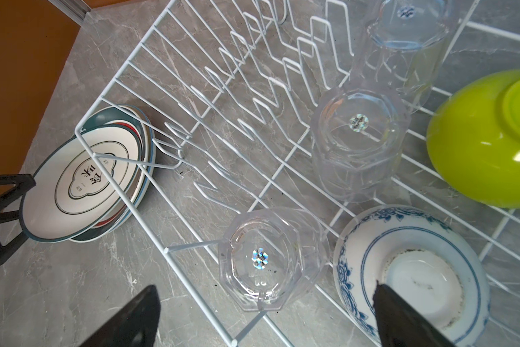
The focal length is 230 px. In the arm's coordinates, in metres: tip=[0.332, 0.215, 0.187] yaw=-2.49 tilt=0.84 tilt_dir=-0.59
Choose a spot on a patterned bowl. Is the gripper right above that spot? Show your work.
Patterned bowl: at (421, 272)
Spot straight below the gripper: (295, 277)
Offset right in the picture ≈ 0.082 m
Offset up in the picture ≈ 0.003 m
Picture right, in the arm's axes = (cos(yaw), sin(yaw)) = (cos(-2.49), sin(-2.49)) = (-0.795, -0.606)
Picture up, in the arm's axes = (-sin(yaw), cos(yaw)) = (0.606, -0.795)
Move = offset right × picture right + offset up × picture up = 0.082 × (-0.795, -0.606) + 0.003 × (0.606, -0.795) = (-0.063, -0.052) m
New position = tip + move = (0.332, 0.215) + (-0.063, -0.052) = (0.269, 0.163) m
Length of the move = √((-0.063)² + (-0.052)²) = 0.082 m
Lined up (within 0.02 m)? 0.082 ≥ 0.02, so no
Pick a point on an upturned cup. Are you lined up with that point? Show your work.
Upturned cup: at (262, 258)
Spot straight below the gripper: (295, 277)
Offset right in the picture ≈ -0.023 m
Offset up in the picture ≈ 0.011 m
Picture right, in the arm's axes = (cos(yaw), sin(yaw)) = (cos(-2.49), sin(-2.49)) = (-0.795, -0.606)
Picture up, in the arm's axes = (-sin(yaw), cos(yaw)) = (0.606, -0.795)
Move = offset right × picture right + offset up × picture up = -0.023 × (-0.795, -0.606) + 0.011 × (0.606, -0.795) = (0.025, 0.005) m
New position = tip + move = (0.332, 0.215) + (0.025, 0.005) = (0.357, 0.220) m
Length of the move = √(0.025² + 0.005²) = 0.025 m
Lined up (within 0.02 m)? 0.025 ≥ 0.02, so no
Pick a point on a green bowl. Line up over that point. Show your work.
Green bowl: at (507, 140)
Spot straight below the gripper: (295, 277)
Offset right in the picture ≈ 0.153 m
Offset up in the picture ≈ 0.086 m
Picture right, in the arm's axes = (cos(yaw), sin(yaw)) = (cos(-2.49), sin(-2.49)) = (-0.795, -0.606)
Picture up, in the arm's axes = (-sin(yaw), cos(yaw)) = (0.606, -0.795)
Move = offset right × picture right + offset up × picture up = 0.153 × (-0.795, -0.606) + 0.086 × (0.606, -0.795) = (-0.070, -0.161) m
New position = tip + move = (0.332, 0.215) + (-0.070, -0.161) = (0.262, 0.054) m
Length of the move = √((-0.070)² + (-0.161)²) = 0.176 m
Lined up before moving (within 0.02 m)? 0.176 ≥ 0.02, so no
